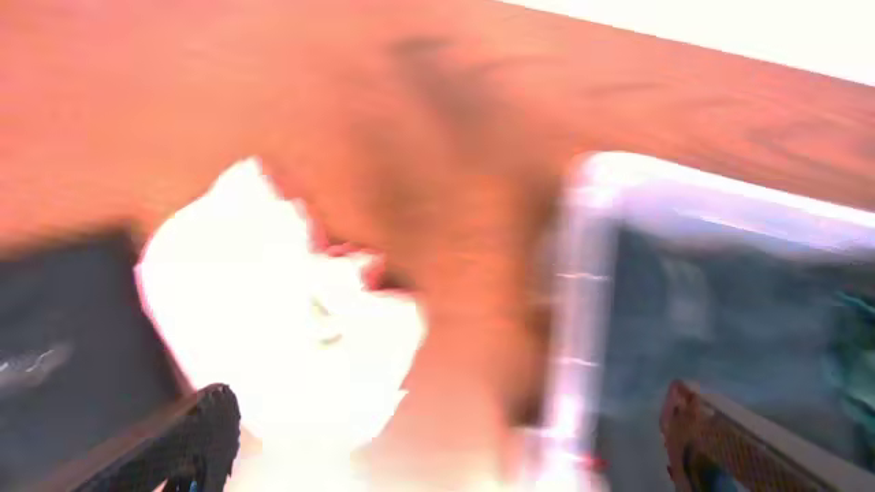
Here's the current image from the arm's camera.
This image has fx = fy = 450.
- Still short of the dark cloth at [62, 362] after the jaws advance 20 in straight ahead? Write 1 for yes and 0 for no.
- 0
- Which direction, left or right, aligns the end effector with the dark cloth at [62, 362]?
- Left
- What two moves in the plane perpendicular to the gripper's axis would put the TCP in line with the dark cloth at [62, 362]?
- 10.5 in to the left / 5.4 in down
